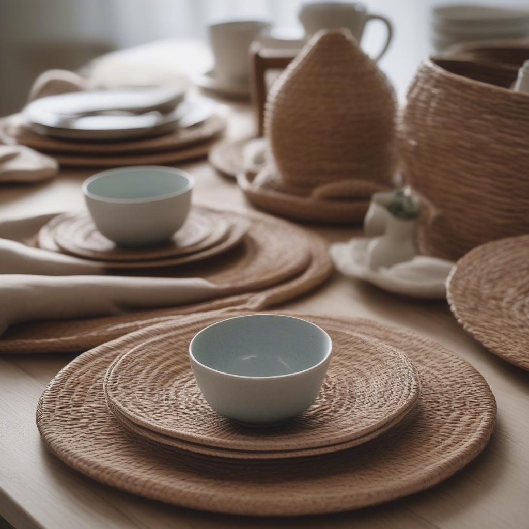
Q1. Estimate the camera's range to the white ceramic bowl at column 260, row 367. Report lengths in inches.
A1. It's about 38.3 in away.

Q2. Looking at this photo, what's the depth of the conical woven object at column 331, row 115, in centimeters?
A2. It's 136.9 cm away.

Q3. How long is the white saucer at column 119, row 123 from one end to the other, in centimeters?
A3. around 24.9 cm

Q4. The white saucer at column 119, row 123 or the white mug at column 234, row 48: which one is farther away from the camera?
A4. That's the white mug.

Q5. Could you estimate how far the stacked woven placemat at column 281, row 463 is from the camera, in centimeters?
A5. 90.4 cm, roughly.

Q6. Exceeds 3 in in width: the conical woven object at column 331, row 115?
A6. Yes.

